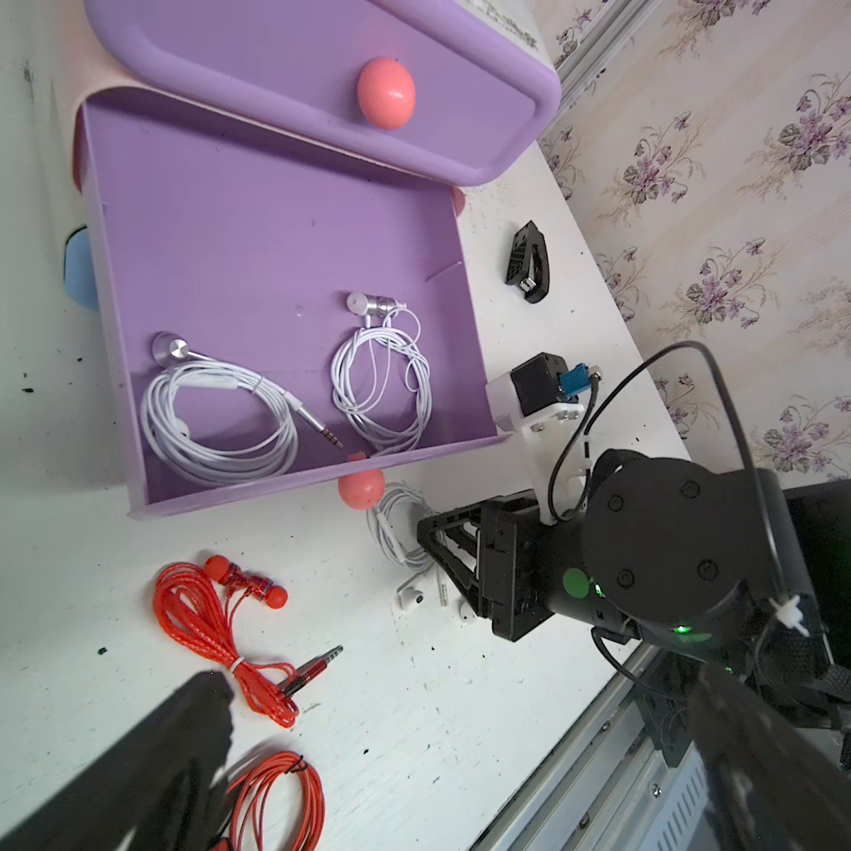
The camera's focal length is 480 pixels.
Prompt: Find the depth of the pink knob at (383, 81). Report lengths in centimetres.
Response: 19

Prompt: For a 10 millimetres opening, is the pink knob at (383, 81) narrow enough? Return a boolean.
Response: False

